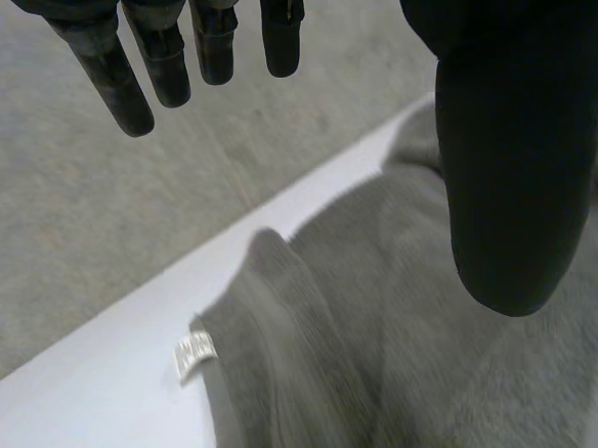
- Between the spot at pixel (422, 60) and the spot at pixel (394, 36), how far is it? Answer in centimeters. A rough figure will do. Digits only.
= 9
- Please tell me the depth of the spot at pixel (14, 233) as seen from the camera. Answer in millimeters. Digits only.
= 602
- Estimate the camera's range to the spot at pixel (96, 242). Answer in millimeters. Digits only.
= 653
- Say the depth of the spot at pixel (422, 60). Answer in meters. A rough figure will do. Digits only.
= 0.89
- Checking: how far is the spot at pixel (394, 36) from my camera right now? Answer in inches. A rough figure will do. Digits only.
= 33
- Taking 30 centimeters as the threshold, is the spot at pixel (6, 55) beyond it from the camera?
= yes
